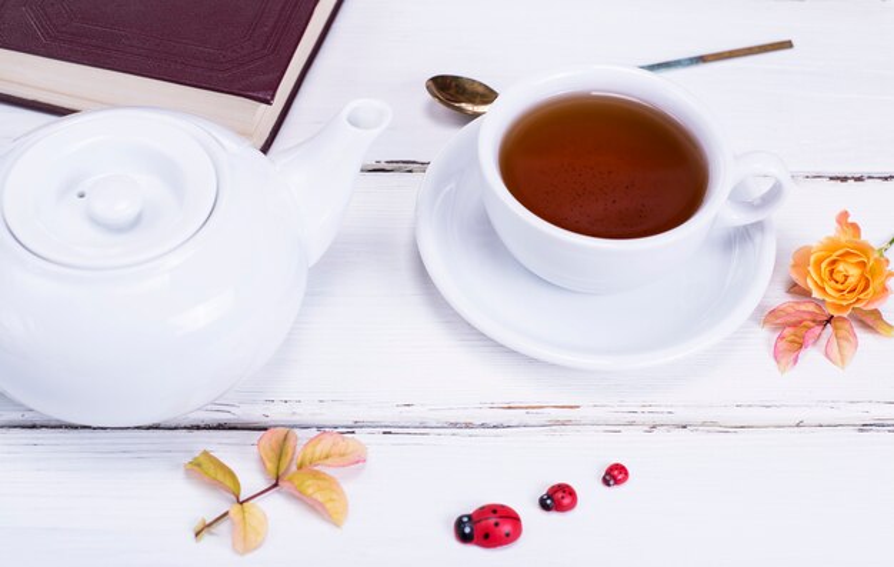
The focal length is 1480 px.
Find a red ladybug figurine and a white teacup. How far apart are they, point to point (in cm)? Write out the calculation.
Red ladybug figurine: pixel (489, 526), depth ~ 52.1 cm
White teacup: pixel (619, 254), depth ~ 53.3 cm
Difference in the image plane ~ 10.7 cm
Depth difference = 53.3 - 52.1 = 1.2 cm
Distance = sqrt(difference in the image plane**2 + depth difference**2) = sqrt(10.7**2 + 1.2**2) = 10.8 cm
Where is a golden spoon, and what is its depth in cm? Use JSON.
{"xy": [486, 94], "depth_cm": 66.0}
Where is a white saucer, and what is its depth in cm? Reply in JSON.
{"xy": [573, 313], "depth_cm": 57.1}
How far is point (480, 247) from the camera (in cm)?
59.4
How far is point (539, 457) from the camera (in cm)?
55.0
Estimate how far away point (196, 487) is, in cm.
53.6
